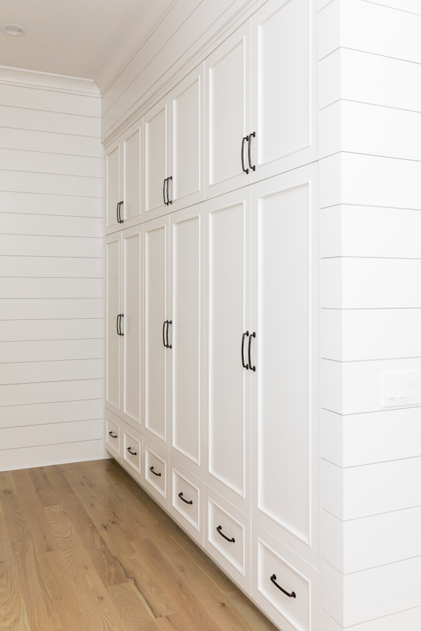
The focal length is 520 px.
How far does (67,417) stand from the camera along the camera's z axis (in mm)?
3787

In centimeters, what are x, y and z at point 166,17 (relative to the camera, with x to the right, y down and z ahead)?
(-22, -147, 255)

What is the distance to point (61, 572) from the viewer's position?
7.47 ft

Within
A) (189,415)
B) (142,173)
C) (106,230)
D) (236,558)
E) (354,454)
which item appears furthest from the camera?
(106,230)

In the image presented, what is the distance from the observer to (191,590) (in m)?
2.12

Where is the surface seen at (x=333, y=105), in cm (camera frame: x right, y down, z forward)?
(34, -57, 141)

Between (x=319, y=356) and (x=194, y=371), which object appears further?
(x=194, y=371)

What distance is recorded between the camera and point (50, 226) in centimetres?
371

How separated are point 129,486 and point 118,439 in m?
0.34

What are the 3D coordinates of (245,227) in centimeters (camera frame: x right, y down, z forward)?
(13, -32, 190)

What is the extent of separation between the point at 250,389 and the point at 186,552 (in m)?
1.05

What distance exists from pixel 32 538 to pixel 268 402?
160cm

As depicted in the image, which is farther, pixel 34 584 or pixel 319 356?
pixel 34 584

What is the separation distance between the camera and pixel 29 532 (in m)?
2.67

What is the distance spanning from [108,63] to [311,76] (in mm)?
2331

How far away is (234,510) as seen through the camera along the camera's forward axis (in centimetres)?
201

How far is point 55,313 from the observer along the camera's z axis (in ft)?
12.2

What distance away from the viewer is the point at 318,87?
4.83 feet

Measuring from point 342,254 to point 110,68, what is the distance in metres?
2.69

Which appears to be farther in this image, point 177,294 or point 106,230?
point 106,230

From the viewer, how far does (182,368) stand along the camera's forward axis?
8.18 feet

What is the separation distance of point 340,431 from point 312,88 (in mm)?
986

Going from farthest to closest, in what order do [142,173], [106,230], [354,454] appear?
1. [106,230]
2. [142,173]
3. [354,454]
